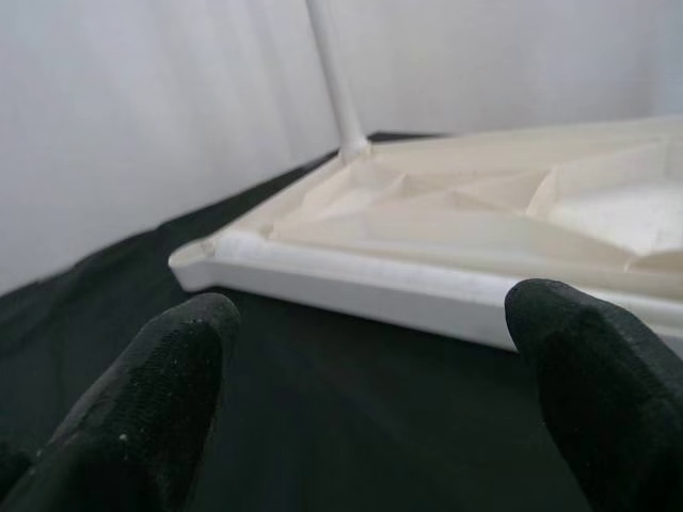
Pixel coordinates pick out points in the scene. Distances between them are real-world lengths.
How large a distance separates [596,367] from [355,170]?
0.413 m

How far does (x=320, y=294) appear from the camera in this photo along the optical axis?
0.952 feet

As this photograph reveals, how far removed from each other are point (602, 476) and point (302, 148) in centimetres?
73.4

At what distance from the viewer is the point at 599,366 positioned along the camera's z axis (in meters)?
0.069

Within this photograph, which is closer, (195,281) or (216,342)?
(216,342)

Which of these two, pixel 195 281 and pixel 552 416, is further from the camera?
pixel 195 281

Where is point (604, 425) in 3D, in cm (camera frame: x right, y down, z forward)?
(4.2, 2.7, 7.0)

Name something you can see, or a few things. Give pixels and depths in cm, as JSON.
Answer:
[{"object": "thin leg", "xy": [333, 75], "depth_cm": 47.4}]

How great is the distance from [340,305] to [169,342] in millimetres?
214

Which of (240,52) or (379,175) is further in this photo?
(240,52)

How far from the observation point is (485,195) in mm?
320

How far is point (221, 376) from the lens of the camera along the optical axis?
86 millimetres

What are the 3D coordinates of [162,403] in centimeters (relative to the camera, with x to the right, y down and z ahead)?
(-2.7, 2.2, 6.4)

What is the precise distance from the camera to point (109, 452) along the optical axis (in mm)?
56

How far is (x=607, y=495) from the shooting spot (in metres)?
0.067

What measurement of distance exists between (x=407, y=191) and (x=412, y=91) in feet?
1.790

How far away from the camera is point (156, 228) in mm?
655

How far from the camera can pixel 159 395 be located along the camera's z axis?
0.212 feet
